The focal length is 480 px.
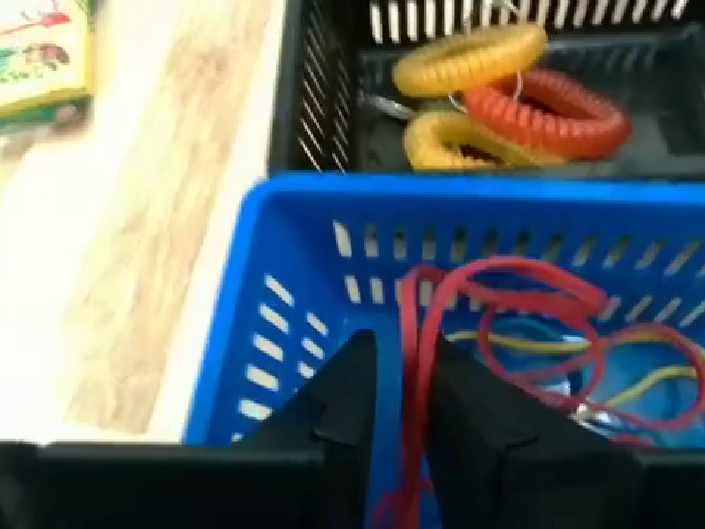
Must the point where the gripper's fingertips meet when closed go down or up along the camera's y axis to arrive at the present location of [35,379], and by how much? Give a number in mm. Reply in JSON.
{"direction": "down", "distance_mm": 19}

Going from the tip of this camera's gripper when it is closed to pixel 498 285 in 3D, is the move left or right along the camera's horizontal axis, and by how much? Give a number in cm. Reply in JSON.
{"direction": "right", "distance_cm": 2.6}

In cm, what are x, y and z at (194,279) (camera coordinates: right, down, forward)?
(-5.4, 0.5, 16.4)

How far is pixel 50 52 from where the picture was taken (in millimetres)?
209

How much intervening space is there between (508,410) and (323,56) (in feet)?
0.418

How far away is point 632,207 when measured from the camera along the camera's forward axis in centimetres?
9.5

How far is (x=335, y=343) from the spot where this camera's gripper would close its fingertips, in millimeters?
37

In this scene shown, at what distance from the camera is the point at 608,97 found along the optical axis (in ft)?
0.567

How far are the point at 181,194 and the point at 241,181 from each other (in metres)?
0.024

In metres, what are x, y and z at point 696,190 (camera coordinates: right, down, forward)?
(0.067, -0.014, 0.092)

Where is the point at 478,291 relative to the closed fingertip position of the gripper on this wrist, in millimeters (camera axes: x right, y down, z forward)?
(21, -12, 6)

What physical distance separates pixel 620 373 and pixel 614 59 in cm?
12.1

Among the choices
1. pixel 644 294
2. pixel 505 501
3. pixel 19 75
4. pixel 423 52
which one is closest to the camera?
pixel 505 501

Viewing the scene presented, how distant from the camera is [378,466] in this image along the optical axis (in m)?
0.129

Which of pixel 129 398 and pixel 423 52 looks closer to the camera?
pixel 129 398

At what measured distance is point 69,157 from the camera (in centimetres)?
19.5

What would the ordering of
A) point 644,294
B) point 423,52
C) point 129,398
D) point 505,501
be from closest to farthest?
point 505,501 < point 644,294 < point 129,398 < point 423,52

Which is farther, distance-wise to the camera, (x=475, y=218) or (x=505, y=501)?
(x=475, y=218)

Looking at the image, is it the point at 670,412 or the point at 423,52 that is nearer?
the point at 670,412

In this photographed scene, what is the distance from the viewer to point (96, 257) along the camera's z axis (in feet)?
0.566

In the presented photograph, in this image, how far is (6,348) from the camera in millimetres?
161

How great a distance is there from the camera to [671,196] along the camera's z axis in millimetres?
93

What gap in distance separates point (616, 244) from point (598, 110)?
64 millimetres

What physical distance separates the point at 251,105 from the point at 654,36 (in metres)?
0.157

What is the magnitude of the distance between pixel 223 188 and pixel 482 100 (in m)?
0.096

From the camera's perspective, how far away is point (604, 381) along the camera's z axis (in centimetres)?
12.9

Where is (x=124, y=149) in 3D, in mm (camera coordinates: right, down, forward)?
(-93, -47, 193)
